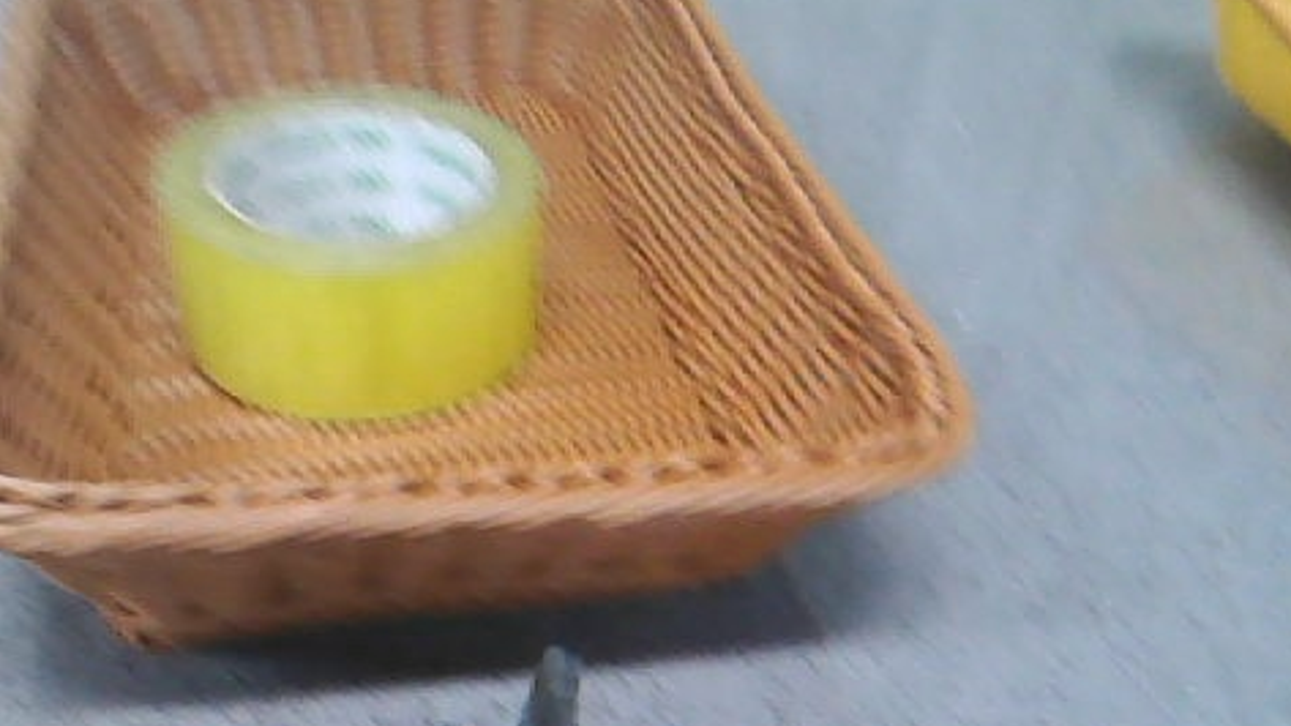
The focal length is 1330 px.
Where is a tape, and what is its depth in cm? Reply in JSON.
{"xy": [350, 249], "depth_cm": 35.9}
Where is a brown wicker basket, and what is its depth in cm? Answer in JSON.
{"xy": [798, 347], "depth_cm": 37.4}
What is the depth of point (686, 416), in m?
0.396
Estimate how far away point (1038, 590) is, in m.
0.363
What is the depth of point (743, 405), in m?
0.386
